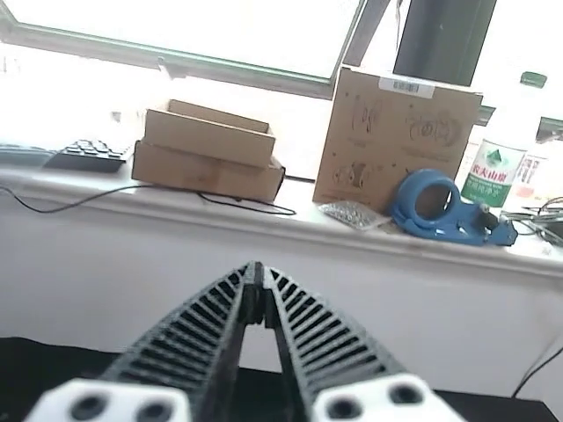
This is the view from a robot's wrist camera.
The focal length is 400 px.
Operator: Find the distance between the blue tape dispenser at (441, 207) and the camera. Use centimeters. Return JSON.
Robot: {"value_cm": 60.2}
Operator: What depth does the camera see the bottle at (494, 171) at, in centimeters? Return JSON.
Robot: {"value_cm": 62.8}
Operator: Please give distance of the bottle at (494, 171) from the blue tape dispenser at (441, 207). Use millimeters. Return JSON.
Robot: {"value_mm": 112}
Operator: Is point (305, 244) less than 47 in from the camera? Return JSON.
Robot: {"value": true}
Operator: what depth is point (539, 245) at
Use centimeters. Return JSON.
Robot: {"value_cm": 60.6}
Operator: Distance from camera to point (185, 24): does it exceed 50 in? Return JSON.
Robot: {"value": false}
